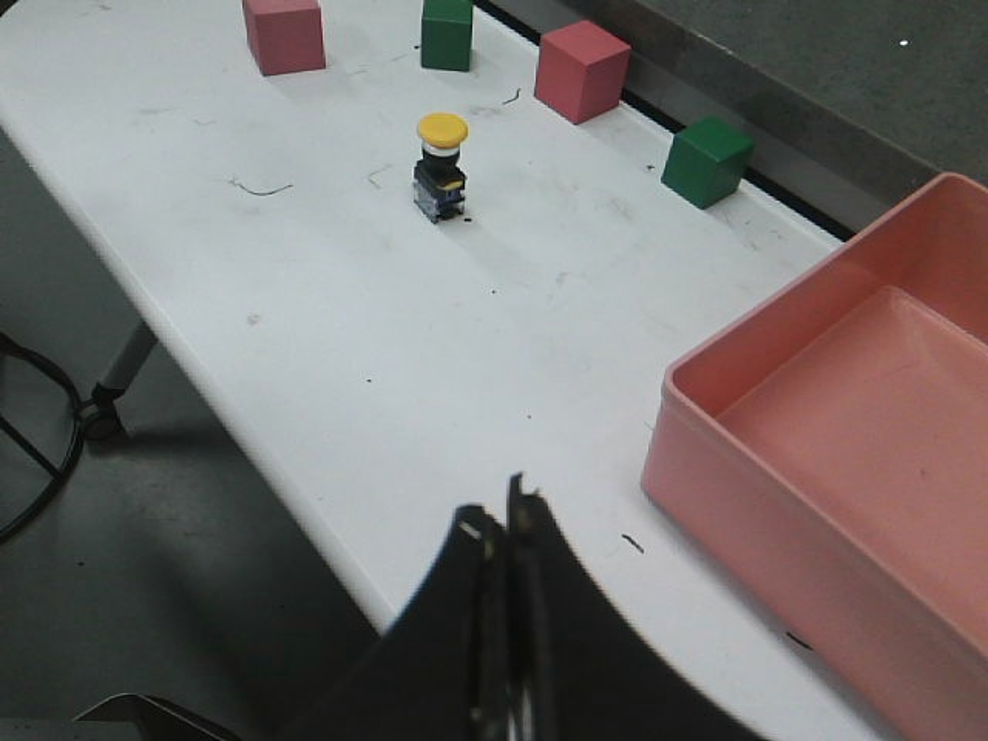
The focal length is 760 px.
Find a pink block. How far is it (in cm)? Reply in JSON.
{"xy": [581, 73], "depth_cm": 67.8}
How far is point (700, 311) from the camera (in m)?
0.571
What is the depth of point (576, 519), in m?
0.451
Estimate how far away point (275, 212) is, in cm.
59.5
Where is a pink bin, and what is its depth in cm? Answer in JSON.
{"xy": [818, 454], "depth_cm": 48.9}
